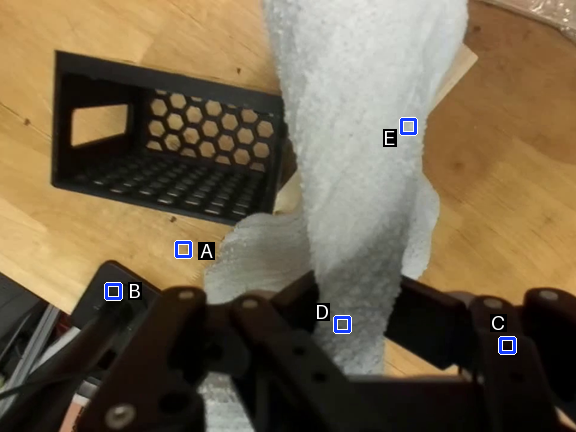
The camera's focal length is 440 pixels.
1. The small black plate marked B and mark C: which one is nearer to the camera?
mark C
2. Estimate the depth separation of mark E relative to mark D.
approx. 0.8 inches
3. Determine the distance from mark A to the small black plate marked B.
approx. 3.1 inches
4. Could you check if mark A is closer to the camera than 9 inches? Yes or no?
no
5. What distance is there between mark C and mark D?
approx. 1.4 inches
